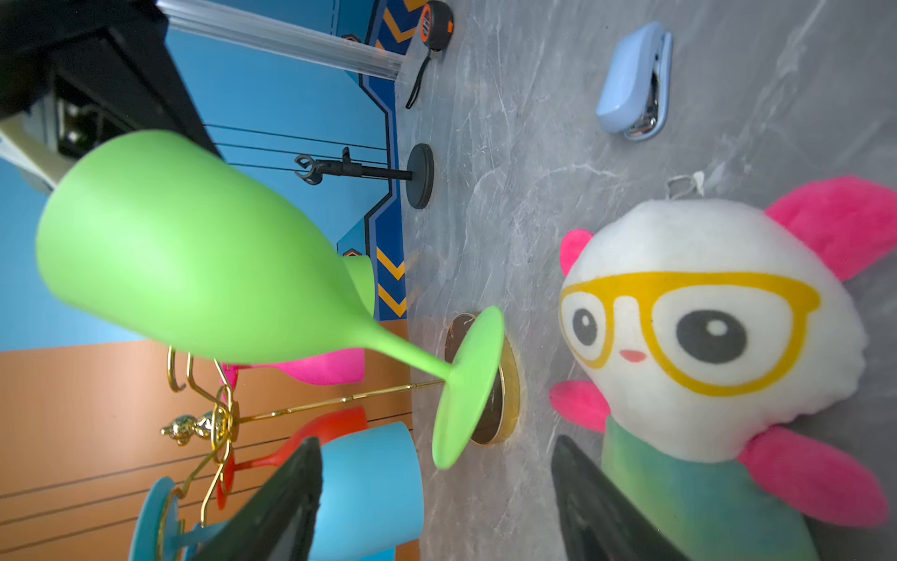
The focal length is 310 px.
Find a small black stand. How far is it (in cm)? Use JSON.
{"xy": [416, 176], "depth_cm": 59.1}
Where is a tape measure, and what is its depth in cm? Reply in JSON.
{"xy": [431, 33], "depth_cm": 47.1}
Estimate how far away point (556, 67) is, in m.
0.290
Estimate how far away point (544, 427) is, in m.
0.314
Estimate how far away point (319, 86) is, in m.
0.737
